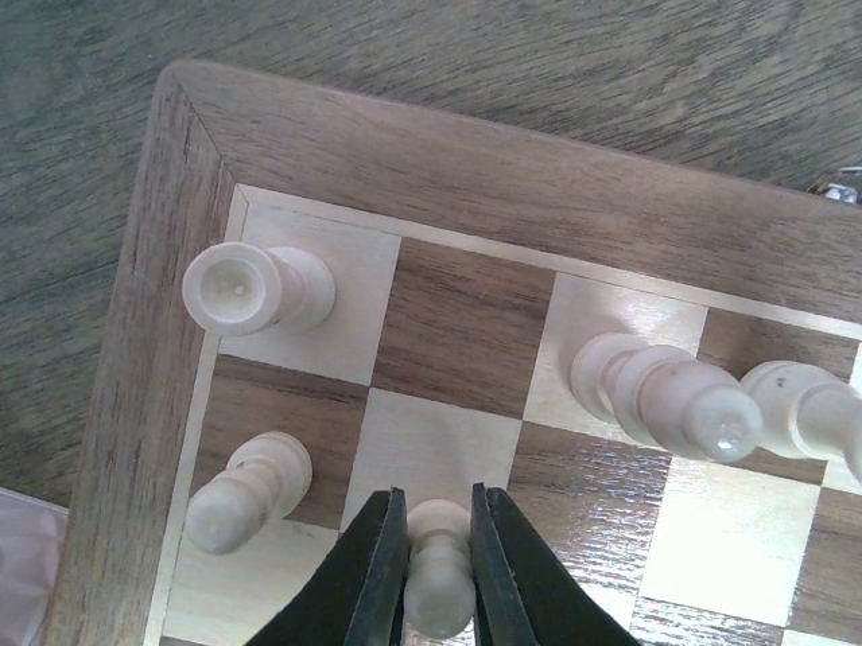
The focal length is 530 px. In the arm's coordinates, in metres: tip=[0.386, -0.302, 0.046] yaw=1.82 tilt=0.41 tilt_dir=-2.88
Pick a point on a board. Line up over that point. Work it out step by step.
Board: pixel (428, 390)
Spot straight below the gripper: (439, 519)
Offset right in the picture ~ -0.002 m
Offset up in the picture ~ 0.022 m
Picture right, in the arm's axes = (cos(yaw), sin(yaw)) = (cos(1.82), sin(1.82)) = (-0.247, 0.969)
Picture up, in the arm's axes = (-sin(yaw), cos(yaw)) = (-0.969, -0.247)
Move = offset right * picture right + offset up * picture up = -0.002 * (-0.247, 0.969) + 0.022 * (-0.969, -0.247) = (-0.021, -0.007) m
Goal = tip + move = (0.386, -0.302) + (-0.021, -0.007) = (0.365, -0.309) m
Distance to move = sqrt((-0.021)**2 + (-0.007)**2) = 0.022 m
Lined up before moving (within 0.02 m)? 0.022 >= 0.02, so no
